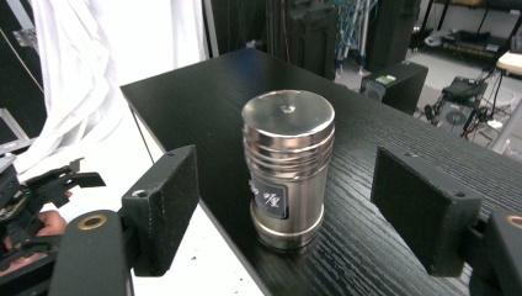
width check, the ribbed metal cylinder vs 5 centimeters: is it wider
no
How long is it, the ribbed metal cylinder? (in centimetres)
approximately 8.7 centimeters
